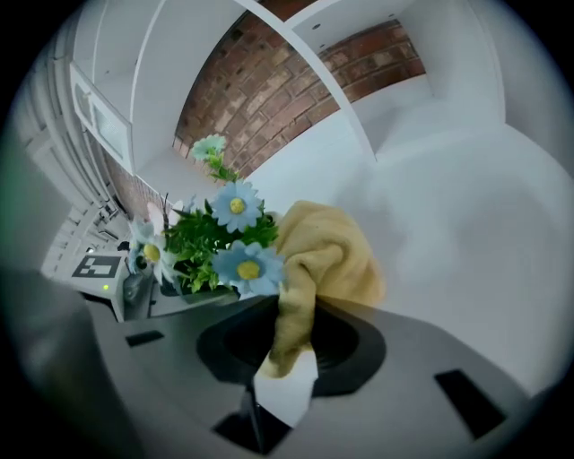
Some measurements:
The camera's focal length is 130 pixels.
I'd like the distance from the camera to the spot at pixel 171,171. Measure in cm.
52

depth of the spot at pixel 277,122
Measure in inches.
17

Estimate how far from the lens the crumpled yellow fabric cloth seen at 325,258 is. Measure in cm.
10

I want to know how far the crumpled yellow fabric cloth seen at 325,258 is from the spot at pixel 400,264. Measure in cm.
8

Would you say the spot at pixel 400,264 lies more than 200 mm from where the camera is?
No

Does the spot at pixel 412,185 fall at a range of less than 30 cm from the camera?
Yes

